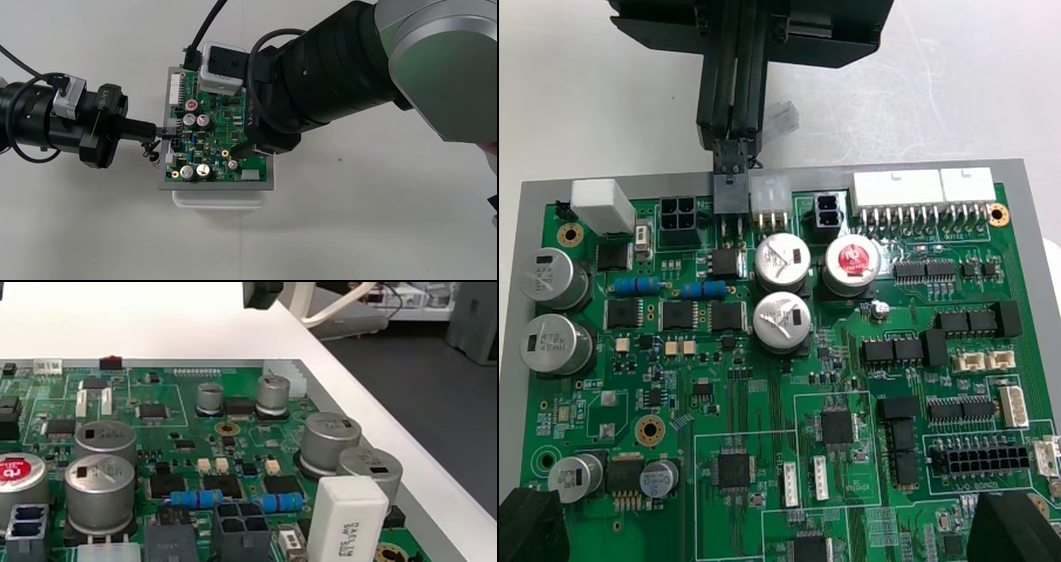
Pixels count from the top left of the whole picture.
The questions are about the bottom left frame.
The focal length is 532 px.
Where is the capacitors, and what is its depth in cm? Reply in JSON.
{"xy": [96, 488], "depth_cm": 13.3}
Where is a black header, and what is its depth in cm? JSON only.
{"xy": [172, 543], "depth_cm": 12.2}
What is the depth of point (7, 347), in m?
0.669
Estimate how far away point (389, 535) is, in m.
0.148
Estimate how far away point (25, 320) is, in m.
0.760
